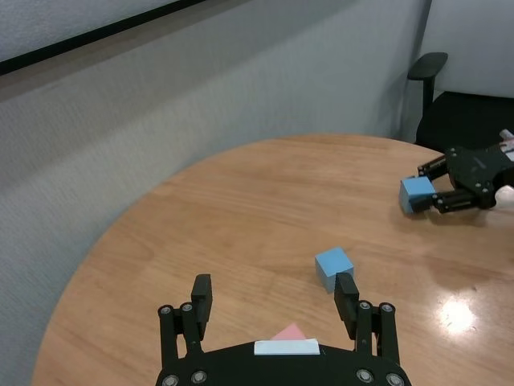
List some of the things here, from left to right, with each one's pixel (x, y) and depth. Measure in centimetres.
- pink block: [292, 332], 27.7 cm
- black office chair: [479, 71], 111.4 cm

